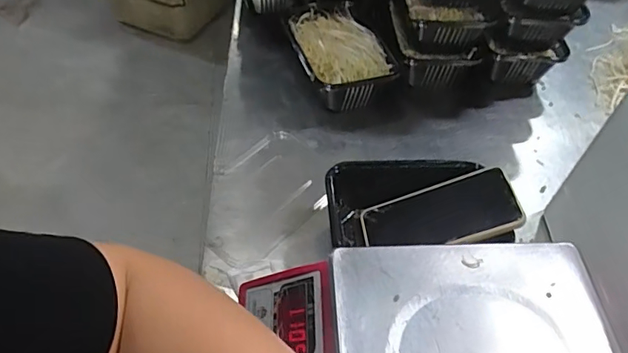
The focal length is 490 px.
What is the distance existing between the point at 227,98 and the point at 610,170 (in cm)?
47.1

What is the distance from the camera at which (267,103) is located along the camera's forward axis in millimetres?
691

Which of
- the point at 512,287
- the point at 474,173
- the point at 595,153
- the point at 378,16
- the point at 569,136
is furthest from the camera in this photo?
the point at 378,16

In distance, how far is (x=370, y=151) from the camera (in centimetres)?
62.7

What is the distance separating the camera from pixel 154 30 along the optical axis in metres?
1.99

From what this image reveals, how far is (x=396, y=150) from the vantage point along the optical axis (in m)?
0.63

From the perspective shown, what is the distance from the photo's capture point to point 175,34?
1.93 metres

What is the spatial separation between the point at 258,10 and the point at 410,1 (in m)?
0.26

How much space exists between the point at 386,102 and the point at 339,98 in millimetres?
91

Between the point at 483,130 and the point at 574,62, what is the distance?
0.744 ft

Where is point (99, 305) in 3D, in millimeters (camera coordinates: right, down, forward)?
(-128, 77, 296)

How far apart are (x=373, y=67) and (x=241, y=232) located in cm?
27.5

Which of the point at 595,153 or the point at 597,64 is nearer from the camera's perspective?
the point at 595,153

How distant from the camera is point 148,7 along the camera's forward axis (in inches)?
73.74

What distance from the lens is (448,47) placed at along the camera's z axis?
641mm

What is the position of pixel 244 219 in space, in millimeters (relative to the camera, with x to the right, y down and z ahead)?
(-78, 48, 559)

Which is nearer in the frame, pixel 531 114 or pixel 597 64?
pixel 531 114

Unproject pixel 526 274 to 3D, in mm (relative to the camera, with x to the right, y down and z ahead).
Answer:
(177, 82, 406)

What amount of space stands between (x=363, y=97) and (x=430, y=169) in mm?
167

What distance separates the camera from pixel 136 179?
1833 millimetres

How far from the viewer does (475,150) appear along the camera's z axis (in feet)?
2.08

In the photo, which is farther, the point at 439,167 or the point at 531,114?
the point at 531,114

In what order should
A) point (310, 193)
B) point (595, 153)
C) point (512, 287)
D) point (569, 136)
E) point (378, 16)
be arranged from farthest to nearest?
1. point (378, 16)
2. point (569, 136)
3. point (310, 193)
4. point (595, 153)
5. point (512, 287)
